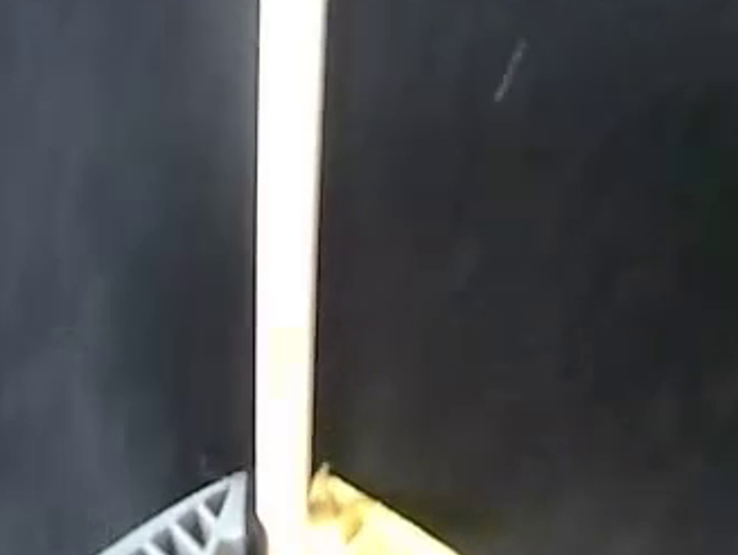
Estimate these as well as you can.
Prompt: How far does the camera sit from the surface at (258, 30)?
Response: 10.1 centimeters

Prompt: Please verify whether the lens is less than 5.1 centimeters from the surface at (57, 247).
Response: no

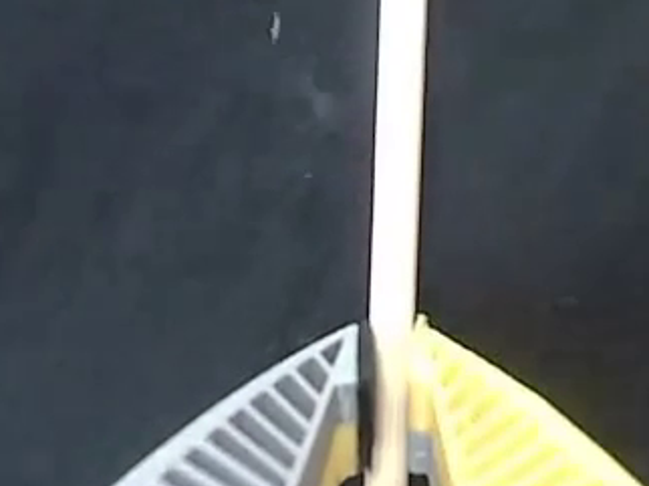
Prompt: How far does the camera sit from the single wooden chopstick near (400, 81)?
Response: 11.4 centimeters

Prompt: Please verify whether the lens is less than 6.5 centimeters from the surface at (585, 273).
Response: no

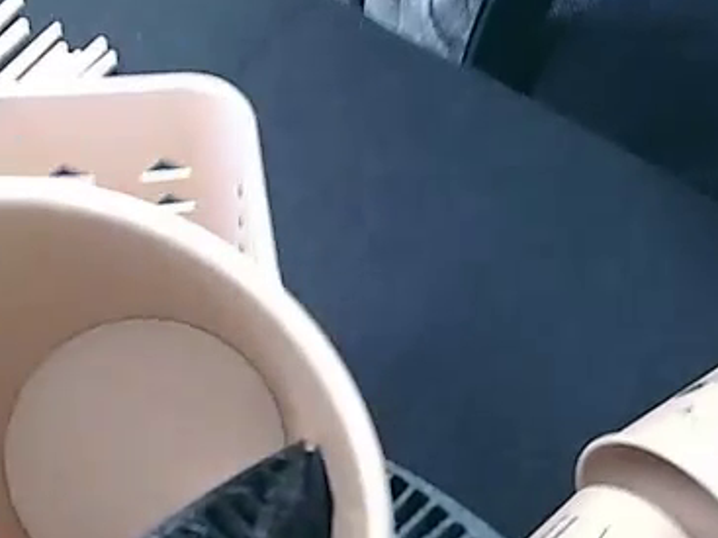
Prompt: How far does the camera sit from the surface at (668, 448)?
Response: 29.2 centimeters

Prompt: Please verify whether the lens is less than 30 centimeters from the surface at (194, 153).
Response: yes

